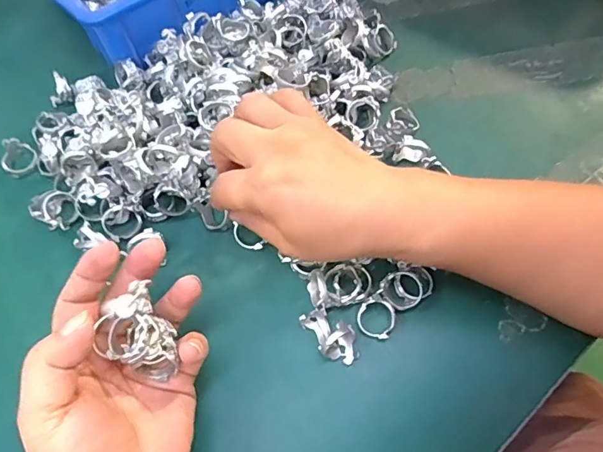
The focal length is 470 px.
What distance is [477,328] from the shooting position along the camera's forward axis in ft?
1.01

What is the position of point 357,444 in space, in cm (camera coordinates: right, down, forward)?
(3.3, 13.1, 28.2)

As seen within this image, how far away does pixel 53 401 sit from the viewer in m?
0.20

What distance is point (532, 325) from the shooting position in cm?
30.9

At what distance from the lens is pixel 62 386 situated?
0.21 metres

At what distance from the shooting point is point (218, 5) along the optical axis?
407 mm

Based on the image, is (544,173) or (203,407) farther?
(544,173)

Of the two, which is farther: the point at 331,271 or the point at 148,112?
the point at 148,112

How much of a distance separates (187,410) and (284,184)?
13.3 centimetres

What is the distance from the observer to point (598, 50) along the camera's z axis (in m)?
0.41

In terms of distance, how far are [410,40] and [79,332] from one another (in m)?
0.35

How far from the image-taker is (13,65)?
0.42 m

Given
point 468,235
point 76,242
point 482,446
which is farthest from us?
point 76,242

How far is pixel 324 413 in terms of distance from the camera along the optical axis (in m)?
0.29

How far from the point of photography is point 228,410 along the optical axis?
288mm

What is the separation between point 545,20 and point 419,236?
303 mm

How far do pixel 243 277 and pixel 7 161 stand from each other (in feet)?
0.69

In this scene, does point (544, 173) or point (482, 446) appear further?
point (544, 173)

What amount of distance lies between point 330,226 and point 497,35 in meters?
0.29

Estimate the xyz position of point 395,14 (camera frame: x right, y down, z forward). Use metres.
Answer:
(0.086, -0.194, 0.430)

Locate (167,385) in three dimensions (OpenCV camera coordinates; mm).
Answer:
(-73, 87, 256)

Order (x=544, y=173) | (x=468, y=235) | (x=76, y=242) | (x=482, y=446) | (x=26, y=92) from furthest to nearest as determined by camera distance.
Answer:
1. (x=26, y=92)
2. (x=544, y=173)
3. (x=76, y=242)
4. (x=482, y=446)
5. (x=468, y=235)

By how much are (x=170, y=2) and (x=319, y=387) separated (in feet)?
1.03
